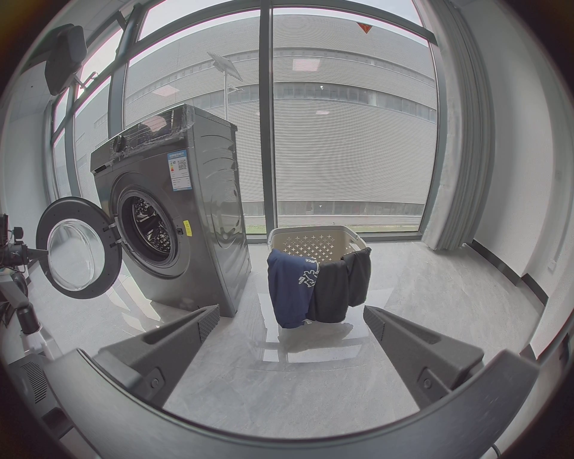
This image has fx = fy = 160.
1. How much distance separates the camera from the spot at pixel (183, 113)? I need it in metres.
roughly 0.295 metres
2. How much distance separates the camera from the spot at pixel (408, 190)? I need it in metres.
roughly 1.148 metres
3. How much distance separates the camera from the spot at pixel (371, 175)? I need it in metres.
roughly 1.112 metres
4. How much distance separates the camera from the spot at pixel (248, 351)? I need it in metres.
roughly 0.515 metres
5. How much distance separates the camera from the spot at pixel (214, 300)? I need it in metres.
roughly 0.588 metres
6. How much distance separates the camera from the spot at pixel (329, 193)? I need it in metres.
roughly 1.185 metres
